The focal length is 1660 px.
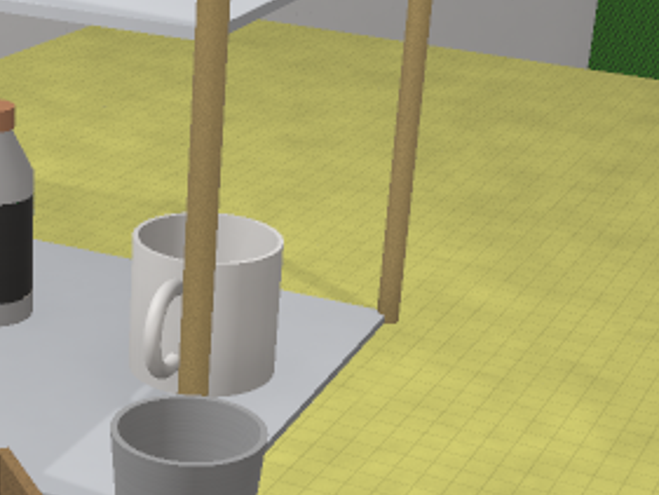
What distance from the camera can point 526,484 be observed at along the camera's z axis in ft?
2.93

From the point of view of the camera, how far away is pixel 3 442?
873 mm

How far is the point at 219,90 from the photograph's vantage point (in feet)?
2.37

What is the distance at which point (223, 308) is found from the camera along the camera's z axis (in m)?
0.93

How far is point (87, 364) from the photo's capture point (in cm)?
97.5

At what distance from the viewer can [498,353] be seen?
105.6cm
